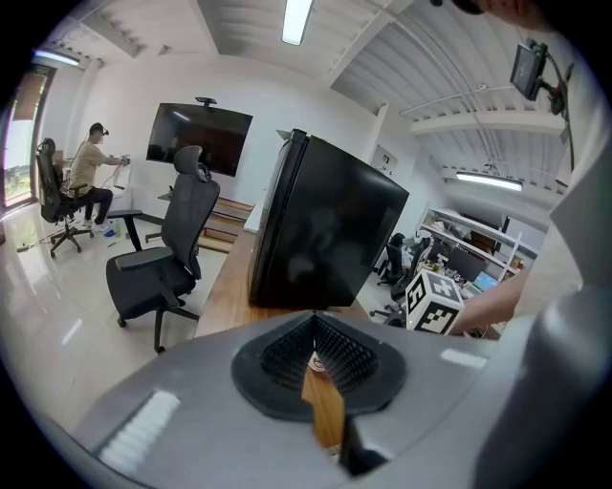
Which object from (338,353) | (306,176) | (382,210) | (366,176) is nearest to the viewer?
(338,353)

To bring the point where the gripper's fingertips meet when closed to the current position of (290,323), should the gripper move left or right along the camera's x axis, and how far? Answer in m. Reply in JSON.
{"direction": "left", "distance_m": 0.020}

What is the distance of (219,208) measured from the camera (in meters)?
1.700

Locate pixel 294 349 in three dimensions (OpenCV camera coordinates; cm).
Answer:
(-0.9, 6.9, 8.0)

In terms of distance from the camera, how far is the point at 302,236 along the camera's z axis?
1.140ft

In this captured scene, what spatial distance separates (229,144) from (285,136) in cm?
144.0

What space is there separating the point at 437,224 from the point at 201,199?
3776 millimetres

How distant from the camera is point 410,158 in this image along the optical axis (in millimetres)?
1967

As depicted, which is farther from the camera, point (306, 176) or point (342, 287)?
point (342, 287)

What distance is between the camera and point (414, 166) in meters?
2.194

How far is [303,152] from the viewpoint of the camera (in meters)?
0.272

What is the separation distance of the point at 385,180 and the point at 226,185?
1.945 m

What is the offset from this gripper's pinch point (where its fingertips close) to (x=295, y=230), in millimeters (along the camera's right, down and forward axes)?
(-40, -80, 227)

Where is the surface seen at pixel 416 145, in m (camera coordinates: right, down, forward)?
(1.893, -1.696, 1.898)

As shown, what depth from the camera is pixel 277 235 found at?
332mm

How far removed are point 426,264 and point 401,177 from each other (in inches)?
67.36

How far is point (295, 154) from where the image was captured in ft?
0.888

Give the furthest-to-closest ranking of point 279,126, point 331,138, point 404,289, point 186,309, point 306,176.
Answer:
point 331,138 > point 279,126 > point 404,289 > point 186,309 > point 306,176

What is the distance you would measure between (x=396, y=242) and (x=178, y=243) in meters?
2.650

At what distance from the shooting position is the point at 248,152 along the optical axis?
1591 millimetres

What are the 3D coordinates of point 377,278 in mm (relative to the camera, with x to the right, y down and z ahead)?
(1393, 743, 2720)

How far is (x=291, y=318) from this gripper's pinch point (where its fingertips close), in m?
0.026

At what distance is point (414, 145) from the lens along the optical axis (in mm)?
1891

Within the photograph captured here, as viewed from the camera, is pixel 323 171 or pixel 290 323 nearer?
pixel 290 323

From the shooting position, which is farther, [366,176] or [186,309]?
[186,309]

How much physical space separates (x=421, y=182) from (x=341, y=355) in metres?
3.463

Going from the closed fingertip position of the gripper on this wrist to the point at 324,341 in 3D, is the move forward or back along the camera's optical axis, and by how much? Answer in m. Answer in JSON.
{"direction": "back", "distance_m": 0.017}
